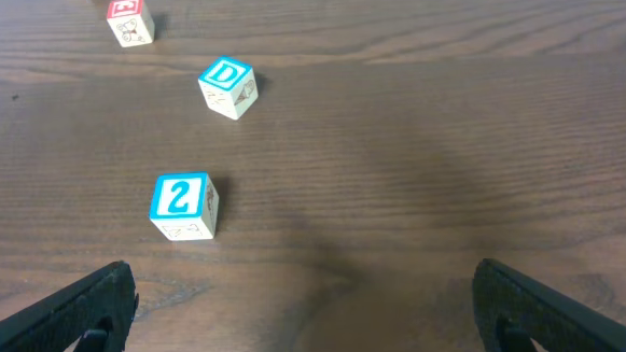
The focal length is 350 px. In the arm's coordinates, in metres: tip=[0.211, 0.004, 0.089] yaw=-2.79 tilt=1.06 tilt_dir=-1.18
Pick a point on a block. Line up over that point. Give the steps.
Block: pixel (183, 215)
Where the gripper would land: (312, 348)
Offset right in the picture ≈ -0.068 m
Offset up in the picture ≈ 0.061 m
Picture right, in the arm's axes = (cos(yaw), sin(yaw)) = (cos(-2.79), sin(-2.79)) = (-0.939, -0.344)
Picture up, in the arm's axes = (-sin(yaw), cos(yaw)) = (0.344, -0.939)
Move = offset right × picture right + offset up × picture up = -0.068 × (-0.939, -0.344) + 0.061 × (0.344, -0.939) = (0.085, -0.034) m
Goal = tip + move = (0.211, 0.004) + (0.085, -0.034) = (0.296, -0.030) m
Distance to move = √(0.085² + (-0.034)²) = 0.092 m
Lined up already (within 0.02 m)? 0.092 ≥ 0.02, so no
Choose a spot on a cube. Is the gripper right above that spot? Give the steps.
Cube: pixel (130, 20)
Where the gripper would land: (312, 348)
Offset right in the picture ≈ -0.155 m
Offset up in the picture ≈ 0.254 m
Picture right, in the arm's axes = (cos(yaw), sin(yaw)) = (cos(-2.79), sin(-2.79)) = (-0.939, -0.344)
Picture up, in the arm's axes = (-sin(yaw), cos(yaw)) = (0.344, -0.939)
Move = offset right × picture right + offset up × picture up = -0.155 × (-0.939, -0.344) + 0.254 × (0.344, -0.939) = (0.233, -0.185) m
Goal = tip + move = (0.211, 0.004) + (0.233, -0.185) = (0.444, -0.181) m
Distance to move = √(0.233² + (-0.185)²) = 0.298 m
Lined up (within 0.02 m)? 0.298 ≥ 0.02, so no
